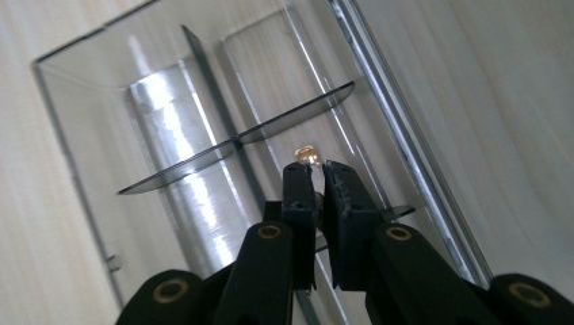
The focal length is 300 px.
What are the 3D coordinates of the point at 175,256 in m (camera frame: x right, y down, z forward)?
(-0.060, 0.051, 0.159)

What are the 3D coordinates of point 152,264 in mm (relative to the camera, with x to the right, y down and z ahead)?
(-74, 57, 162)

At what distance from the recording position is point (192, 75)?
16.4 centimetres

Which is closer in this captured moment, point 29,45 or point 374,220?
point 374,220

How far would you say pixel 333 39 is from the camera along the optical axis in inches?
6.07

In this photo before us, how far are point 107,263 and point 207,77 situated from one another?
0.102m

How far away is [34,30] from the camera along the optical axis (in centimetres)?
17.8

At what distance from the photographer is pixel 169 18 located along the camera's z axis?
167mm

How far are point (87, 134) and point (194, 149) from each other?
66 mm

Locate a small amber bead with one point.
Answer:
(306, 156)

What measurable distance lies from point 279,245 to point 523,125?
0.145 metres

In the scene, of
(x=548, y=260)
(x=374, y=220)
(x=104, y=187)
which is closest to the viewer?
(x=374, y=220)

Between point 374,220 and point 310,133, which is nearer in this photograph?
point 374,220

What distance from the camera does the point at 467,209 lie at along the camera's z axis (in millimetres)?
143

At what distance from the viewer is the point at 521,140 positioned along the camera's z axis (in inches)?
5.57

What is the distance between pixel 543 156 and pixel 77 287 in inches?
10.02

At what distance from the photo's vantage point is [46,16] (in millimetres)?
178

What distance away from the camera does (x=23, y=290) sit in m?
0.170
